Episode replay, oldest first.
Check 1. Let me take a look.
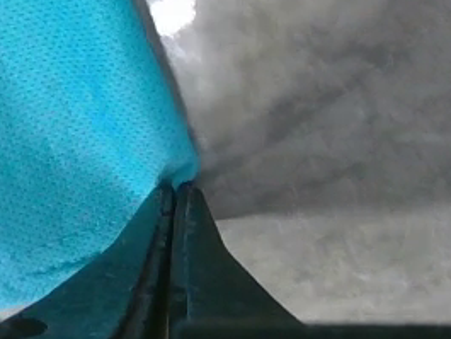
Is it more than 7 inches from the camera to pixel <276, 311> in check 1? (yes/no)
No
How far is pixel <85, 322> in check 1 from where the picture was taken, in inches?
Estimated at 3.1 inches.
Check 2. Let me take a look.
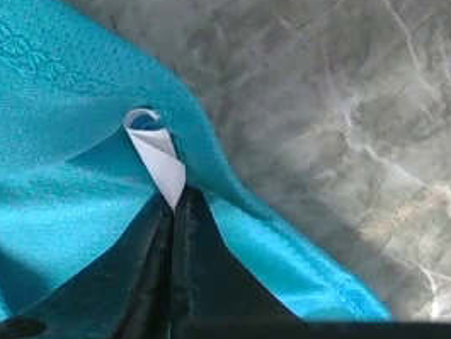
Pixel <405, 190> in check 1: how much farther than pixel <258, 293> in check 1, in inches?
Approximately 1.9 inches.
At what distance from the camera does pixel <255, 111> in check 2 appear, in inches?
Depth: 5.4 inches.
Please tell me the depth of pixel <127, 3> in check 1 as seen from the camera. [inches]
Pixel <127, 3> in check 1 sits about 4.7 inches away.
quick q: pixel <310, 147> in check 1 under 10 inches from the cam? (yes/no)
Yes
